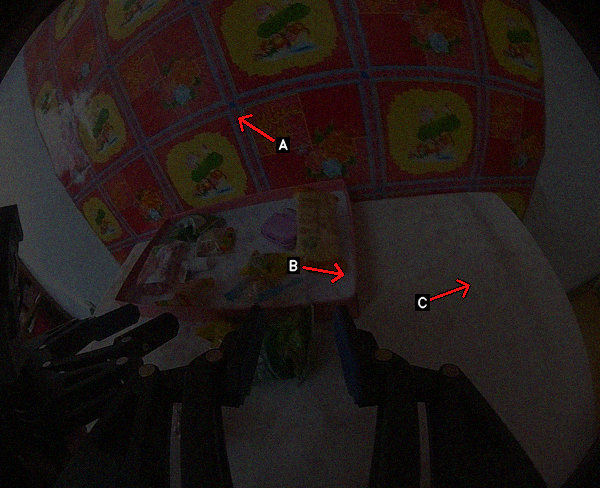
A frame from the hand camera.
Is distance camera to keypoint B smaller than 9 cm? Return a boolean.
false
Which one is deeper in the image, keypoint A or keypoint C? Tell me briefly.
Keypoint A.
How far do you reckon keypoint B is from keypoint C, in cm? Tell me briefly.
About 11.6 cm.
